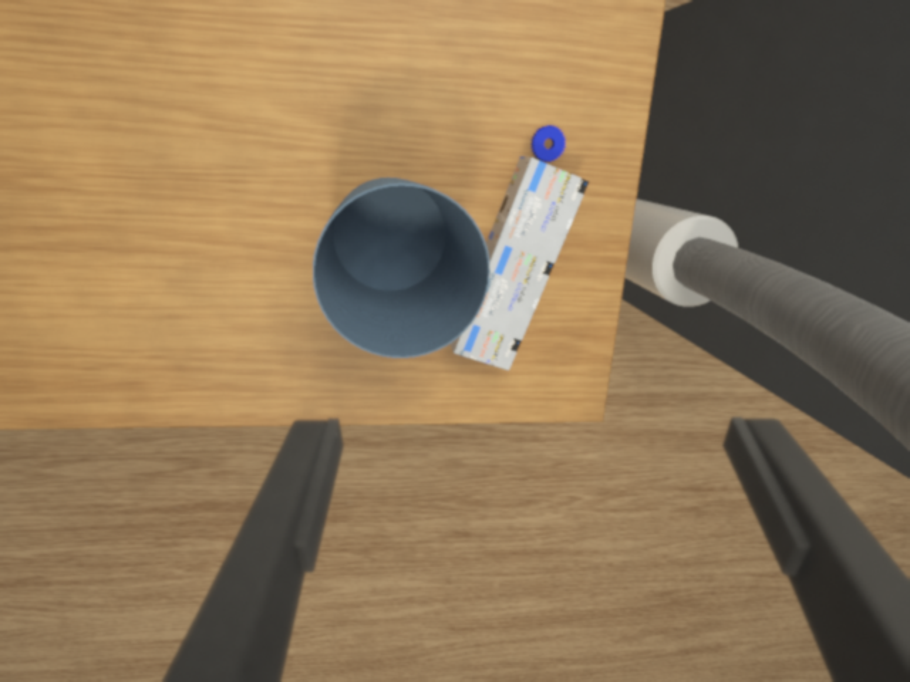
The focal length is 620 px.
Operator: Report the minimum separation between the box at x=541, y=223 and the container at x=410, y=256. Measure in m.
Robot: 0.033
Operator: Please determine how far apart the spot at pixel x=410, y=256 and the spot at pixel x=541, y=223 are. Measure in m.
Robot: 0.124
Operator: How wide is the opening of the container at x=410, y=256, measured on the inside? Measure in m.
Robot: 0.116
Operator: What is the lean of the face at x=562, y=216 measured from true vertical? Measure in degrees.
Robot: 90
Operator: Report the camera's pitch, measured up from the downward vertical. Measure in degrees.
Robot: 21
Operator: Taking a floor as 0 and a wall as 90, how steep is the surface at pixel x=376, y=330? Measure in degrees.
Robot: 88
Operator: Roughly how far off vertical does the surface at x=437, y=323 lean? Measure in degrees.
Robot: 2
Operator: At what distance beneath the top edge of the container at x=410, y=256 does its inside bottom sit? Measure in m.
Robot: 0.163
